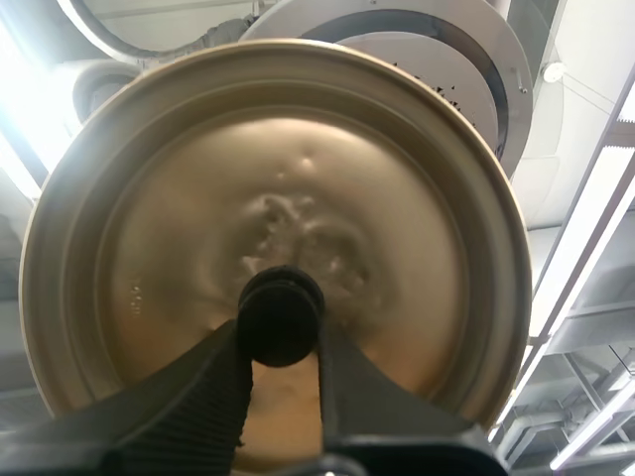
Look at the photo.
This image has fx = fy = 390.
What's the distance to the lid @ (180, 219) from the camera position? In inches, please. about 5.8 inches
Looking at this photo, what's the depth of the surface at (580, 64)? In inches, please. about 58.7 inches
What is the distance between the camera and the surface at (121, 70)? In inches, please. about 47.7 inches
